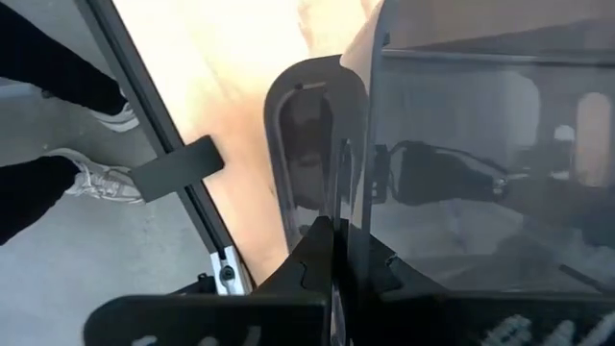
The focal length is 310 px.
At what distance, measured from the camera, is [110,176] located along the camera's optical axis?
917 mm

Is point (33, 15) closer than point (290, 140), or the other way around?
point (290, 140)

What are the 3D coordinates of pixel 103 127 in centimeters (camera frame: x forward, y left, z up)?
(93.3, 61.2, 14.4)

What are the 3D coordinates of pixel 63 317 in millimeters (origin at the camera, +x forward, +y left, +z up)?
(1045, 820, -484)

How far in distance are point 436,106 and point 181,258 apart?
1.044 meters

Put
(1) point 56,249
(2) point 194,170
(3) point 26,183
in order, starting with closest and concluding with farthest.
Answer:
1. (2) point 194,170
2. (3) point 26,183
3. (1) point 56,249

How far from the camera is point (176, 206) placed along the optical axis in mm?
1016

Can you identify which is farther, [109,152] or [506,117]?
[109,152]

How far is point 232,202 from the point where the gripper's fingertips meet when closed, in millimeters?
136

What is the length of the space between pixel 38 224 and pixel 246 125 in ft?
3.636

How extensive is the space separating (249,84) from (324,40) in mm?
59

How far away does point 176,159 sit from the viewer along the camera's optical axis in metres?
0.208

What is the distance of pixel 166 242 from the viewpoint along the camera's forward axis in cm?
103.7

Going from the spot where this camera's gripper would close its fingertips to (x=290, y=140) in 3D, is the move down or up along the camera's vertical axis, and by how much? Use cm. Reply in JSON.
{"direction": "up", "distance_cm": 4.3}

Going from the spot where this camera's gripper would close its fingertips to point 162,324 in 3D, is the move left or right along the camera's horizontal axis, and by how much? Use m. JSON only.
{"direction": "left", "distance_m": 0.027}

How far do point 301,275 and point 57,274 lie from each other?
128.3 centimetres

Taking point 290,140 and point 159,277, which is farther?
point 159,277

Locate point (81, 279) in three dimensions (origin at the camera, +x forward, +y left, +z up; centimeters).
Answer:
(102.4, 74.6, -34.6)

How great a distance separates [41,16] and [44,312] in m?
0.929

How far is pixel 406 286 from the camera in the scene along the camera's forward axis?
61 millimetres

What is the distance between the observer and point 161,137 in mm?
216

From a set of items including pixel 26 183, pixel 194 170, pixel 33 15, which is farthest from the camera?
pixel 33 15

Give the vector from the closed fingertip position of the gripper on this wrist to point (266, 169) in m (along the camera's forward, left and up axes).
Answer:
(0.118, 0.039, 0.022)

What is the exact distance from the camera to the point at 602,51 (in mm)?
214

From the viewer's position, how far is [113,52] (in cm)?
19.9

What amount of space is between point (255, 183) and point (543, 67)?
216 mm

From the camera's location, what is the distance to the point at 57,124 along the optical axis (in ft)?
2.992
